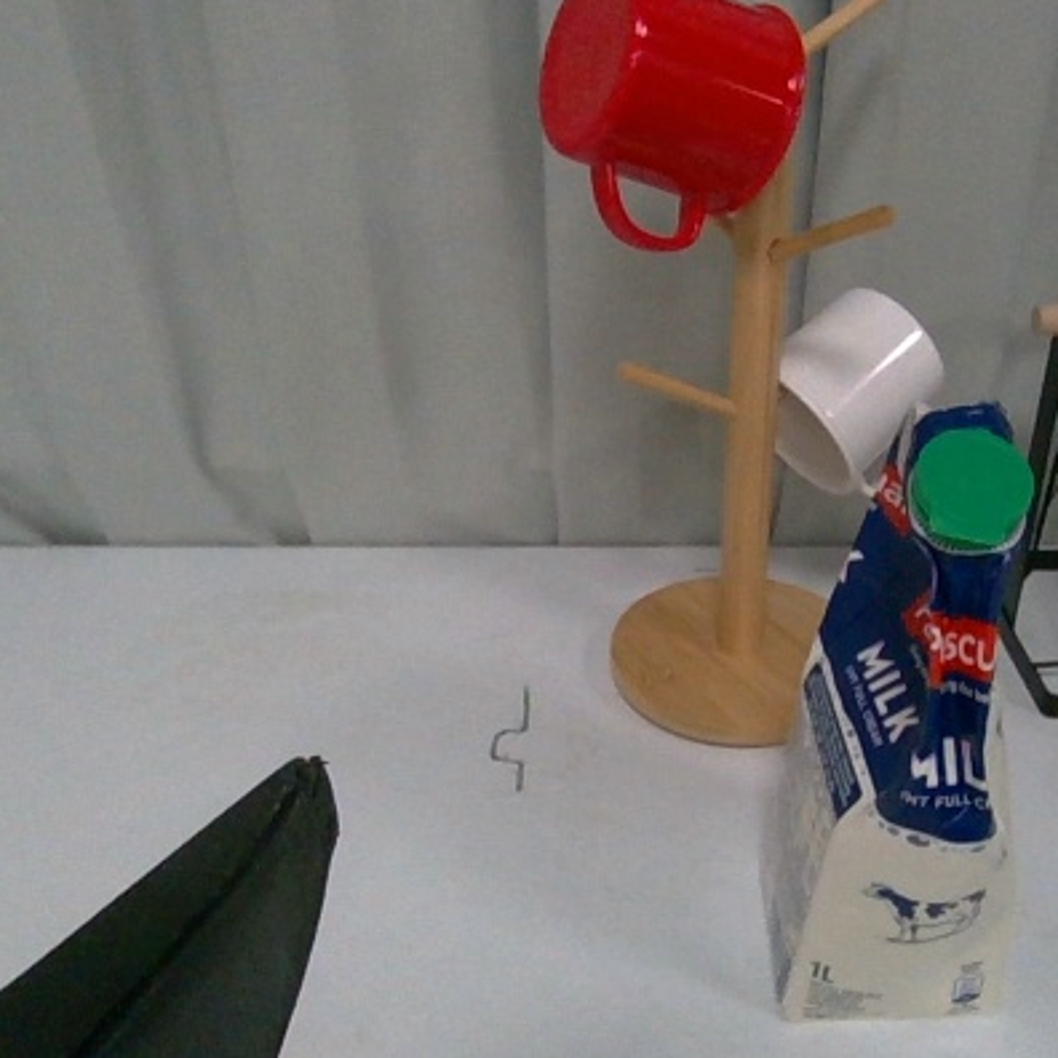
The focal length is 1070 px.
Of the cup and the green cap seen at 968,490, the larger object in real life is the cup.
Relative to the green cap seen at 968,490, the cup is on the left in the image.
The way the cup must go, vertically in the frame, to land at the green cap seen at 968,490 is down.
